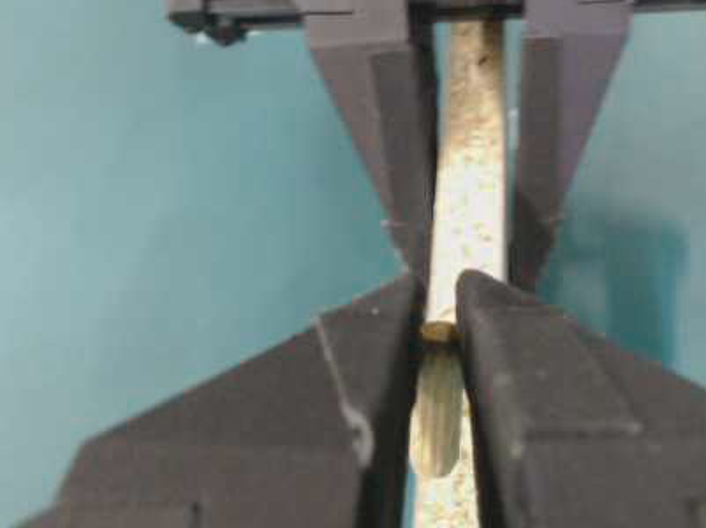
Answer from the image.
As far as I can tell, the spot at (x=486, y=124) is 28.4 centimeters from the camera.
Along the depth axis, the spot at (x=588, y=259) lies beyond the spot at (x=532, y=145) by 5.7 centimeters.
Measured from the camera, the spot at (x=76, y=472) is 9.1 centimeters away.
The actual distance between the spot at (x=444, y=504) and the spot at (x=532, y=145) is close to 9.5 centimeters.
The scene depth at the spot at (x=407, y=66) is 26.6 centimeters.
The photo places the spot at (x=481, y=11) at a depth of 29.1 centimeters.
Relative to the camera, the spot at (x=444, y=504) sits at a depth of 20.5 centimeters.
